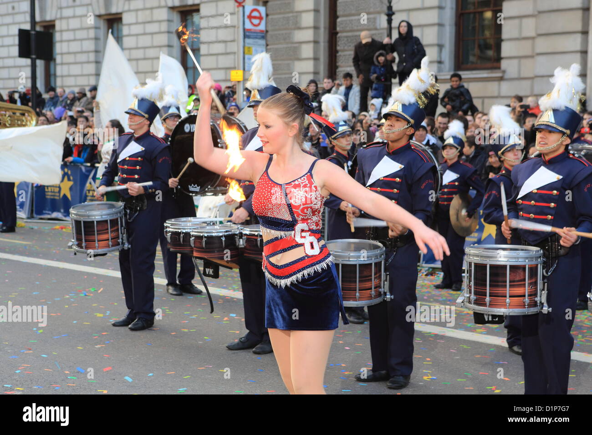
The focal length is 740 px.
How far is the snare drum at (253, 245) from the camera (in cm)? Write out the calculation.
Opposite edges: (252, 224), (253, 259)
True size ≈ 29.6 cm
Apparent size = √((253 − 252)² + (259 − 224)²) = 35 px
Depth = focal length × true size / apparent size = 740 × 29.6 / 35 = 625.8 cm
